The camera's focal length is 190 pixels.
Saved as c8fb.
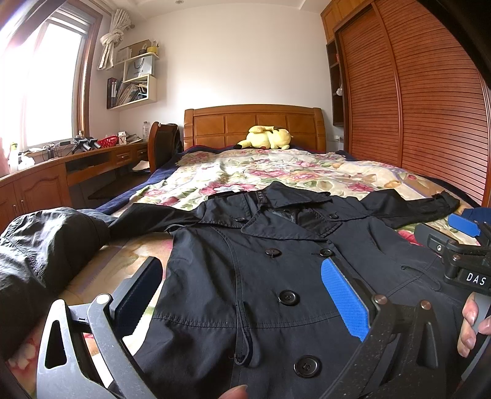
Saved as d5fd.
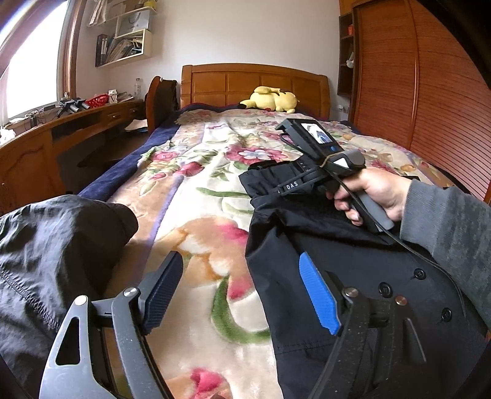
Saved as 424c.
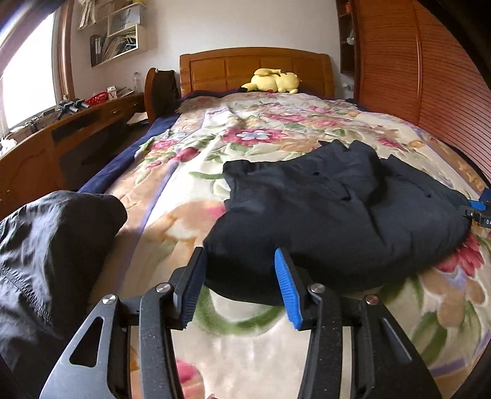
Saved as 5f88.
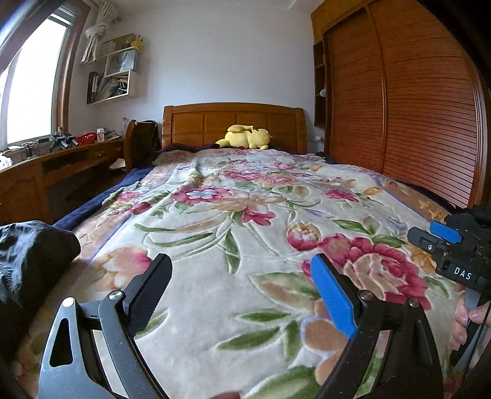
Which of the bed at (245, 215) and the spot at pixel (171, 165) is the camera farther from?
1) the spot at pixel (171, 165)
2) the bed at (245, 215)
1
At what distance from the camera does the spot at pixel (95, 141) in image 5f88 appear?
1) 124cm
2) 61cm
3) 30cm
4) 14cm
1
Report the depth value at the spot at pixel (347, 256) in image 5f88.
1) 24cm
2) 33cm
2
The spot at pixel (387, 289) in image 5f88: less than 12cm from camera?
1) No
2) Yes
1
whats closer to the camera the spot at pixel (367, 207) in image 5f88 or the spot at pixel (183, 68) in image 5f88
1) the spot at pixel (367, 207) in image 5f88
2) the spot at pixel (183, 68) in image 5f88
1
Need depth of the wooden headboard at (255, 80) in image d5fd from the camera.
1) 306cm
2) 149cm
2
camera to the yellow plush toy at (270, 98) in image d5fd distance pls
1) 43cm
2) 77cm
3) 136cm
3
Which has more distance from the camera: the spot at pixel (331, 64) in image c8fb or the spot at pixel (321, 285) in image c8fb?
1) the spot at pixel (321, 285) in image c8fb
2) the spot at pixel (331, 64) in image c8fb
2
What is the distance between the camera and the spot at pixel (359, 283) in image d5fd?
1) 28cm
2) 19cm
2
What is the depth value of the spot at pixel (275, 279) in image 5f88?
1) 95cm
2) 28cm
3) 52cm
2
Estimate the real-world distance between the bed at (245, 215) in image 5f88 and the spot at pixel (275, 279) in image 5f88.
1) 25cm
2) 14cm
1
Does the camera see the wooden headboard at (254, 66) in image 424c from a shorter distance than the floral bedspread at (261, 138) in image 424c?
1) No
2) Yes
1
